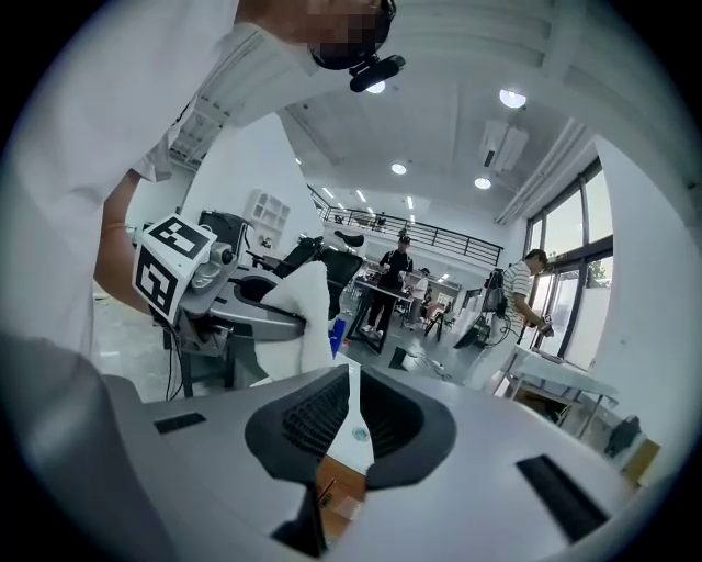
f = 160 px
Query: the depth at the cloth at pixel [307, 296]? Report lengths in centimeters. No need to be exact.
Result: ~15 cm
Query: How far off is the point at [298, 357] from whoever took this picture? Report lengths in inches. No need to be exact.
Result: ~7 in
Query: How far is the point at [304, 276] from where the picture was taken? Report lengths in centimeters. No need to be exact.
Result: ~16 cm
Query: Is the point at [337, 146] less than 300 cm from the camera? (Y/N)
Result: N
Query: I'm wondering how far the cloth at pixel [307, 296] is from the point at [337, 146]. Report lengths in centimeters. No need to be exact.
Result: ~755 cm
